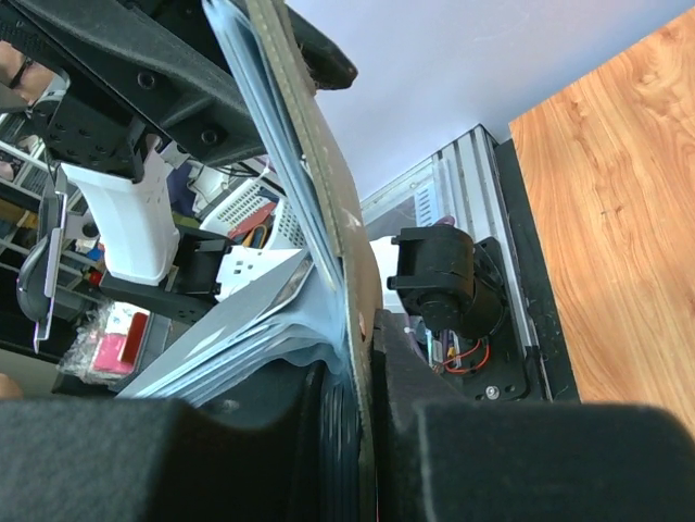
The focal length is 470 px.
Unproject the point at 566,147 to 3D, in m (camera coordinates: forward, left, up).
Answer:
(0.543, -0.263, 0.136)

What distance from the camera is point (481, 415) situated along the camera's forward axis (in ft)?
0.106

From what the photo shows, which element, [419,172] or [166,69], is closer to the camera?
[166,69]

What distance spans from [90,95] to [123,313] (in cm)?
357.6

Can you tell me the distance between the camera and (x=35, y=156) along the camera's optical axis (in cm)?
375.7

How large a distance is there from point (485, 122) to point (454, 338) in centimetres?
33.2

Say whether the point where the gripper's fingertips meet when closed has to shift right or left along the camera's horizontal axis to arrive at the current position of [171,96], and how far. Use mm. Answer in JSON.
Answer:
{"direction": "left", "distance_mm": 70}

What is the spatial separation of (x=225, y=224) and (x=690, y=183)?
0.812 metres

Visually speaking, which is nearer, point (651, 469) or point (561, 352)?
point (651, 469)

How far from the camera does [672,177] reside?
16.97 inches

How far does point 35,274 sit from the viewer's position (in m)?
0.556

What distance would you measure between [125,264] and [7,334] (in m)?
4.024

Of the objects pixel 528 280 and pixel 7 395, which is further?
pixel 7 395

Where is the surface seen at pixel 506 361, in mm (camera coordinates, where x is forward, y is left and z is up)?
(466, -162, -102)

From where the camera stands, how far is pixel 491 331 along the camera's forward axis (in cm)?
48.5

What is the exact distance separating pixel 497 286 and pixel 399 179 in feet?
1.058

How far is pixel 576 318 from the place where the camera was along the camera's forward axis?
44.2 cm

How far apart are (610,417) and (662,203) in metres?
0.491

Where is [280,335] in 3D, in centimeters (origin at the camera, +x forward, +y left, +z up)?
(9.7, 1.4, -1.5)

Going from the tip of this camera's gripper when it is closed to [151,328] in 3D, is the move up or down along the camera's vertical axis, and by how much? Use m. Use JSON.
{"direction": "down", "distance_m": 0.489}

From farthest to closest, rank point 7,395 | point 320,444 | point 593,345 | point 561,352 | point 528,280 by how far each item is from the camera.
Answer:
1. point 7,395
2. point 528,280
3. point 561,352
4. point 593,345
5. point 320,444

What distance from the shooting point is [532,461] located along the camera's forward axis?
0.099ft

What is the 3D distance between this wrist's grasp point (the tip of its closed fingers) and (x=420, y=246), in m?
0.293

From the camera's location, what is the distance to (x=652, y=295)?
398 mm

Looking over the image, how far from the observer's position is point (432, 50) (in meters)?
0.594

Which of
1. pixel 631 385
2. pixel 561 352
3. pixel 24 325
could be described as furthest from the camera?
pixel 24 325

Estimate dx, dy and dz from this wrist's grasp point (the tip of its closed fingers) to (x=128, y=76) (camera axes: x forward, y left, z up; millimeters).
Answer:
(27, 84, 87)
